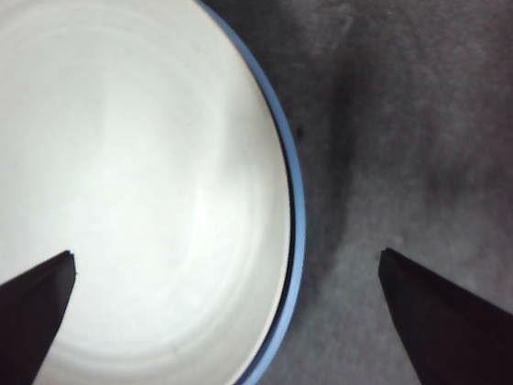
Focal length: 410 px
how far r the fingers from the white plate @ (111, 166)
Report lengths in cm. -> I estimate 9.6 cm.
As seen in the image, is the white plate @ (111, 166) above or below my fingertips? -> The white plate @ (111, 166) appears above the fingertips in the image.
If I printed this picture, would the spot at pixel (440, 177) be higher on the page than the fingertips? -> Yes.
